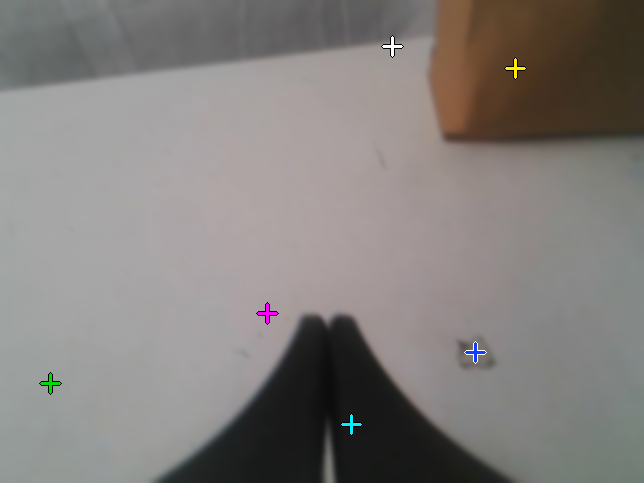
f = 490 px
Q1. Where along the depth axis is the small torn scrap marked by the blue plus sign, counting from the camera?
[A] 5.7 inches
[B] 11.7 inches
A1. B

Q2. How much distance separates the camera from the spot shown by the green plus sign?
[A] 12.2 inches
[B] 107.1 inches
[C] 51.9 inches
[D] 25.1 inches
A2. A

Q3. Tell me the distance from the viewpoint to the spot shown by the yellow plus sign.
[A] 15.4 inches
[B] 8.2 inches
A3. A

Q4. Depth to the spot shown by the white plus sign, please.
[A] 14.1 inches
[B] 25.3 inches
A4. B

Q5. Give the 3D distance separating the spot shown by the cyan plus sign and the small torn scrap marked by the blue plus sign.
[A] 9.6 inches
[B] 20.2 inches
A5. A

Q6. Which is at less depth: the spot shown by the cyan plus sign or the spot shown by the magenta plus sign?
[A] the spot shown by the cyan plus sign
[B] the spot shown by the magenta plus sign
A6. A

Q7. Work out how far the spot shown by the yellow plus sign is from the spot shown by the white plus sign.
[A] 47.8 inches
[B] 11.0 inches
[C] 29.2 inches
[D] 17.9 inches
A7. B

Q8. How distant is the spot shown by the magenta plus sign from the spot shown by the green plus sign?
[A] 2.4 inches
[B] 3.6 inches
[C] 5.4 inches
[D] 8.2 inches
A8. C

